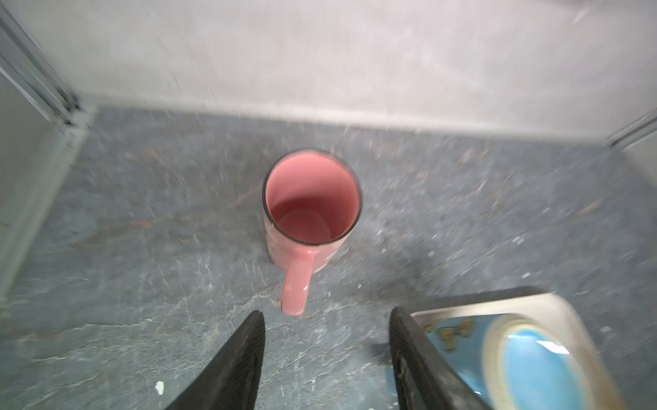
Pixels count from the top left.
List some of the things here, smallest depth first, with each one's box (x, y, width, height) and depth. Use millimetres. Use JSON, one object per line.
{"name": "blue mug", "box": [423, 314, 169, 96], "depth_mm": 165}
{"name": "beige tray", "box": [411, 293, 214, 117], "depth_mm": 321}

